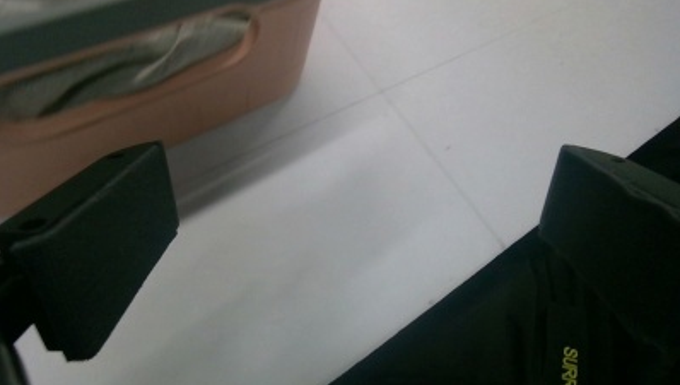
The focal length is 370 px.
The depth gap between the point at (x=132, y=74) and the farther point at (x=316, y=252) is 50 mm.
The depth gap between the point at (x=334, y=168) and the farther point at (x=651, y=77) is 76 mm.
The depth gap between the point at (x=240, y=5) and the farther point at (x=352, y=105) is 89 mm.
